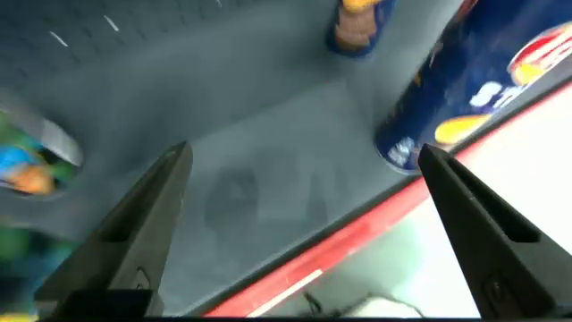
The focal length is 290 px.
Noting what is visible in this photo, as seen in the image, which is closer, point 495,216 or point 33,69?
point 495,216

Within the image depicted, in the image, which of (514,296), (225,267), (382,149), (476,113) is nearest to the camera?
(514,296)

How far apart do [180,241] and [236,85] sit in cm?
18.1

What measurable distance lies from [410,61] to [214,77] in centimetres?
24.1

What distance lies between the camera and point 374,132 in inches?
12.66

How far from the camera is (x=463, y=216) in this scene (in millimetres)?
92

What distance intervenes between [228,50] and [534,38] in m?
0.296

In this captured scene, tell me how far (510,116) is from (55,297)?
416 millimetres

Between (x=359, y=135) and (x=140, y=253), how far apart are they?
27.1 centimetres

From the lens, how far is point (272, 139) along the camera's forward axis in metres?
0.309

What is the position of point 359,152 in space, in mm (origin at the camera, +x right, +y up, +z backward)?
(76, 13, -309)

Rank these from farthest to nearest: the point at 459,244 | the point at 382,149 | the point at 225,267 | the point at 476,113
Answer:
1. the point at 382,149
2. the point at 225,267
3. the point at 476,113
4. the point at 459,244

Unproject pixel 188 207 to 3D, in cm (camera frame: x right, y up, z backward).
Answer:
(-9.2, -4.0, -27.0)

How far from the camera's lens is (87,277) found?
0.223ft

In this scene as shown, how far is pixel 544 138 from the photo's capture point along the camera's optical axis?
36.9cm

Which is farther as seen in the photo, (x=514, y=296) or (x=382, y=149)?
(x=382, y=149)

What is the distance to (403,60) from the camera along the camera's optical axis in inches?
14.49

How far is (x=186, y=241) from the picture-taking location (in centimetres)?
25.6

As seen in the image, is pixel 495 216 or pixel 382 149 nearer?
pixel 495 216

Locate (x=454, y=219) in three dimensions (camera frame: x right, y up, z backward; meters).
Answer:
(0.056, -0.018, -0.098)

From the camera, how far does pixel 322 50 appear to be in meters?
0.370

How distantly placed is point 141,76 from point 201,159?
0.434ft

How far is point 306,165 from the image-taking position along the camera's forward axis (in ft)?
0.976
